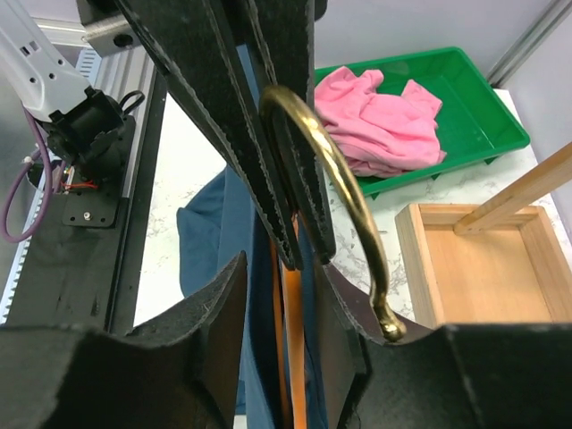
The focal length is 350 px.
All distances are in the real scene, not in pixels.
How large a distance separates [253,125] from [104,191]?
0.50 m

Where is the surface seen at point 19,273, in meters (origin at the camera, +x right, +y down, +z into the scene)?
(-0.347, 0.075, 0.452)

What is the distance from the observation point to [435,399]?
0.03 metres

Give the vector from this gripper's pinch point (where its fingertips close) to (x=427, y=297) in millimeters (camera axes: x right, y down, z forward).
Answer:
(197, 91, 326)

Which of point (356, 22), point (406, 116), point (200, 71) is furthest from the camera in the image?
point (356, 22)

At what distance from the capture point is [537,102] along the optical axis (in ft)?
2.26

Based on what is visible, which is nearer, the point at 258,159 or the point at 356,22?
the point at 258,159

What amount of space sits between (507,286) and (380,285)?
57.1 centimetres

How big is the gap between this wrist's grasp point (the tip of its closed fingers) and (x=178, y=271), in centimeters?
37.1

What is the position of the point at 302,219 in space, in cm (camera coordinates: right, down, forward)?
(0.5, 0.1, 9.5)

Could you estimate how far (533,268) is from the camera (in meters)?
0.56

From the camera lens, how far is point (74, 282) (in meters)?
0.46

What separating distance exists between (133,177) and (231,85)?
0.51m

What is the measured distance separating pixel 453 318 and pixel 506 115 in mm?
388

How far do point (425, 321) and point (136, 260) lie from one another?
41.0 cm

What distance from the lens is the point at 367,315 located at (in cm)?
8.4

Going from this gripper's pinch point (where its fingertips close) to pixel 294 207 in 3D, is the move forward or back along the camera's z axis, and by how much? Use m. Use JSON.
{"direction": "back", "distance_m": 0.053}

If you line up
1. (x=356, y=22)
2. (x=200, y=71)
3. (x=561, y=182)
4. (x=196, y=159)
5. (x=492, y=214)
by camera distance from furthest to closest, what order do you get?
(x=356, y=22) → (x=196, y=159) → (x=492, y=214) → (x=561, y=182) → (x=200, y=71)

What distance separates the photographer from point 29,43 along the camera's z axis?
34.4 cm

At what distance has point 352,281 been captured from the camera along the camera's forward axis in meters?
0.52

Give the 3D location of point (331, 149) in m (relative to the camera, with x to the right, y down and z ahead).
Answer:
(0.010, -0.014, 0.074)

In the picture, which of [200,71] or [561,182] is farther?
[561,182]

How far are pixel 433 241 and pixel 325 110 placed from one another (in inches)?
10.87

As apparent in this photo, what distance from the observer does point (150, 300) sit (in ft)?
1.52

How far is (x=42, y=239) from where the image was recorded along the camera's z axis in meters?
0.47

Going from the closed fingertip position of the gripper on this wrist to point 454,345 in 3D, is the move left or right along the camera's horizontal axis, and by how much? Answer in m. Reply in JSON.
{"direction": "right", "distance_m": 0.018}
